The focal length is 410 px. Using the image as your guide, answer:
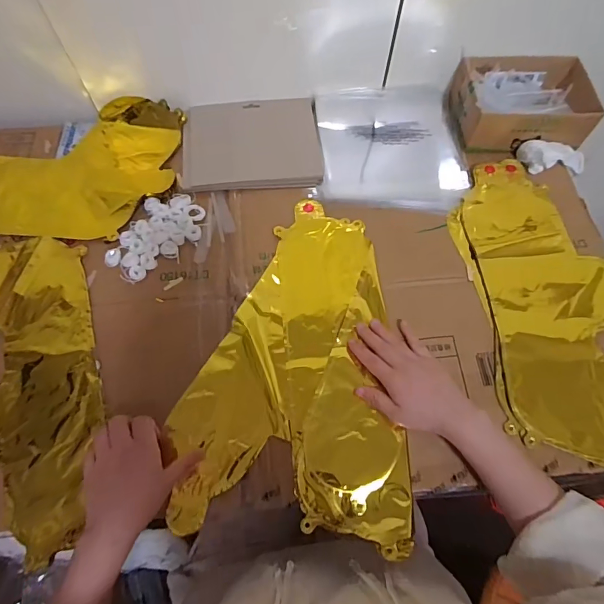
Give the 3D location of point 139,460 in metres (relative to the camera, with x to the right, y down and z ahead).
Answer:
(-0.159, 0.155, 0.402)

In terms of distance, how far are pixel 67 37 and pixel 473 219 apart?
607 millimetres

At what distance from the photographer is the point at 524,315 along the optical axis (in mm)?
525

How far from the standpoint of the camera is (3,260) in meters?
0.541

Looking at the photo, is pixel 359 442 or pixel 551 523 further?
pixel 359 442

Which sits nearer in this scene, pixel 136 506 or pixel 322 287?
pixel 136 506

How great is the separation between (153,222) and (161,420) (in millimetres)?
268

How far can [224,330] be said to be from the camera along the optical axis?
0.517 m

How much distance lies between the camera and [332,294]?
1.744ft

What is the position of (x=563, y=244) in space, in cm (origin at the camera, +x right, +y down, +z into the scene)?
(35.7, -7.8, 56.3)

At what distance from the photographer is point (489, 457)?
419 mm

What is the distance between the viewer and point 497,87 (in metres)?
0.661

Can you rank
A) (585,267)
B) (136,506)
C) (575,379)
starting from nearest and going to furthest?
(136,506)
(575,379)
(585,267)

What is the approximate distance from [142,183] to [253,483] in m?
0.437

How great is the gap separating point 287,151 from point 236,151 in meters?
0.077

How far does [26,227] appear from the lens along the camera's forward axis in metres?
0.568

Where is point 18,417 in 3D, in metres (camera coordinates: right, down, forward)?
(-0.320, 0.130, 0.465)

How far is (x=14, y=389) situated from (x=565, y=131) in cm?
81.3

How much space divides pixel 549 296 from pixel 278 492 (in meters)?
0.415

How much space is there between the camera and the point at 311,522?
43.7 centimetres

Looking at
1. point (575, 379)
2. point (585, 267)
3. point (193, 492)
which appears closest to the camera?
point (193, 492)

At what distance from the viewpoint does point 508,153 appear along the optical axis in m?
0.654

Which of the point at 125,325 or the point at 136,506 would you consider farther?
the point at 125,325
